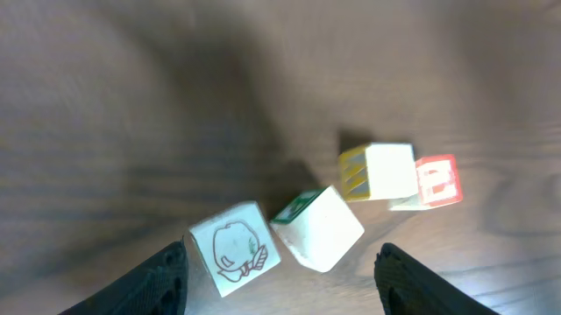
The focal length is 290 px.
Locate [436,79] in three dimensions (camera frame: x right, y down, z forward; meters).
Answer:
(0.128, -0.066, 0.236)

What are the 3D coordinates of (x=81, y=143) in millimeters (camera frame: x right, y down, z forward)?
(-95, -7, 132)

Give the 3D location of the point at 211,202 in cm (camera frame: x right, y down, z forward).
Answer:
(-3.8, 2.3, 15.0)

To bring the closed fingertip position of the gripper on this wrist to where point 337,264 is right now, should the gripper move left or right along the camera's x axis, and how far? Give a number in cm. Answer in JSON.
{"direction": "right", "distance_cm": 3.4}

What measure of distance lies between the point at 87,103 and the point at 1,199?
0.053 meters

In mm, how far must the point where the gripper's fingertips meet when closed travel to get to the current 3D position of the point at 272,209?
67

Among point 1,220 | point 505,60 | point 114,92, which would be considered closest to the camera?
point 1,220

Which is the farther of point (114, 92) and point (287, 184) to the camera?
point (287, 184)

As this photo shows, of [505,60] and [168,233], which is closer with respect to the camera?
[168,233]

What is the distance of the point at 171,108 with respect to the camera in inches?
5.92

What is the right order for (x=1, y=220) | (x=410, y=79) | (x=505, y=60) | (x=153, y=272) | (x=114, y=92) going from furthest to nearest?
(x=505, y=60), (x=410, y=79), (x=114, y=92), (x=1, y=220), (x=153, y=272)

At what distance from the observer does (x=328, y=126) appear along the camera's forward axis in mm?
186

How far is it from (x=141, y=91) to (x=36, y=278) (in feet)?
0.311

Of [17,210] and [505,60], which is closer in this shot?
[17,210]

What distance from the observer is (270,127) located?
0.559ft

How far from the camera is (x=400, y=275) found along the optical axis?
7.7 centimetres

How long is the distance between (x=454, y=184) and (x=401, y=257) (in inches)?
4.88

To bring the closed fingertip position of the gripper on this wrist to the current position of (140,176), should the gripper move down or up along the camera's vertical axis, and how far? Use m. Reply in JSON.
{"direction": "up", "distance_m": 0.025}

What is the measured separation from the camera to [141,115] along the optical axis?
14.4 cm

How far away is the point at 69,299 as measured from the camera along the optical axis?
121 millimetres

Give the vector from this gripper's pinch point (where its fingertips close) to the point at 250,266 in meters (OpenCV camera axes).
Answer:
(-0.013, 0.013, 0.027)

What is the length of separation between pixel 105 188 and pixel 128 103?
1.71 inches

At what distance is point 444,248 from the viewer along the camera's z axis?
0.207 meters

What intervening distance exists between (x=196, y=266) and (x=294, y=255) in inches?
2.11

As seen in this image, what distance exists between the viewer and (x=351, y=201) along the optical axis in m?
0.183

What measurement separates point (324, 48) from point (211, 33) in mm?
77

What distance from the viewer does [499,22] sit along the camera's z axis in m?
0.288
